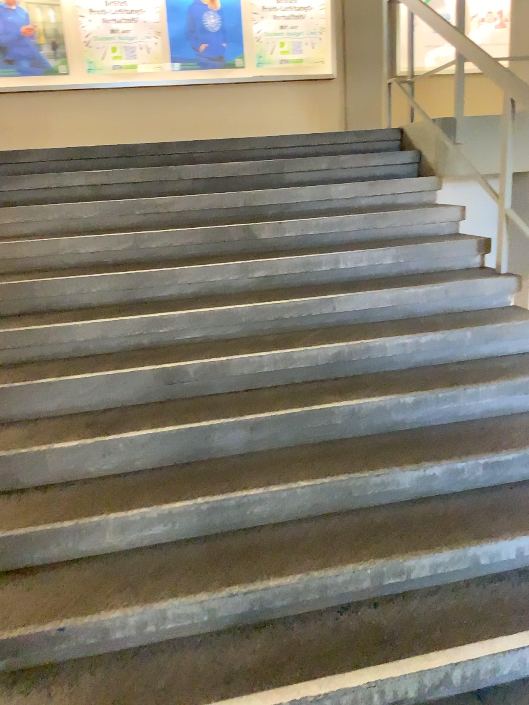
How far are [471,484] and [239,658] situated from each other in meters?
1.07

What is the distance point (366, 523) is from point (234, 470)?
52 cm

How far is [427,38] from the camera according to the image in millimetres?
4059

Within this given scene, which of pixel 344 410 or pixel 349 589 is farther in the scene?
pixel 344 410

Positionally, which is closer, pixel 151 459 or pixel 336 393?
pixel 151 459

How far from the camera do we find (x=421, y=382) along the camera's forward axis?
8.32 feet

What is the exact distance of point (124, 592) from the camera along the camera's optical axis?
72.1 inches

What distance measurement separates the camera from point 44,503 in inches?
82.3

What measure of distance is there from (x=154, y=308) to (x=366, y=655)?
1.74 m

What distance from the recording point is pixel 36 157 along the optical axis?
3.69 metres

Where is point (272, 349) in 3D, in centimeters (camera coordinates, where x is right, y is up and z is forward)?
(4, -2, 265)

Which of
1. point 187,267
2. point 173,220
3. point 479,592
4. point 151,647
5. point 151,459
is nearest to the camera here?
point 151,647

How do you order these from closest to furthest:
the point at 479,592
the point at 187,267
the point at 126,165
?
the point at 479,592
the point at 187,267
the point at 126,165

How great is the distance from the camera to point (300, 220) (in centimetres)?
340

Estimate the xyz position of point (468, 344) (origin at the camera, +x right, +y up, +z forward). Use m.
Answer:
(0.95, 0.00, 2.73)

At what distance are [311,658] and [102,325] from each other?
65.4 inches

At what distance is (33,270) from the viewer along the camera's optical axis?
3.01m

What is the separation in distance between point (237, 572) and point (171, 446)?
22.1 inches

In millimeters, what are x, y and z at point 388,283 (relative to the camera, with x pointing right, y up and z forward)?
(653, 319, 3062)

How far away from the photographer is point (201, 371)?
2531mm

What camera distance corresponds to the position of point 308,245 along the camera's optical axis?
129 inches

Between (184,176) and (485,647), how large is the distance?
2956 mm

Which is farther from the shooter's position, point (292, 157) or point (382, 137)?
point (382, 137)
